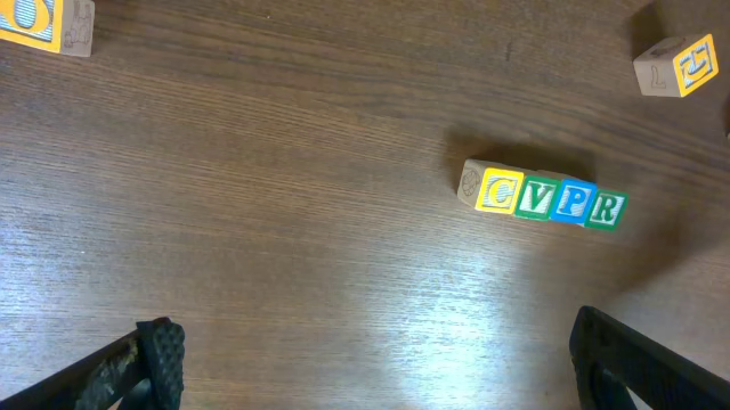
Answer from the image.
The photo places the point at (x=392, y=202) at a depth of 26.9 cm.
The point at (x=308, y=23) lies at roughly 22.1 cm from the camera.
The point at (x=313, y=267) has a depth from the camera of 27.3 cm.
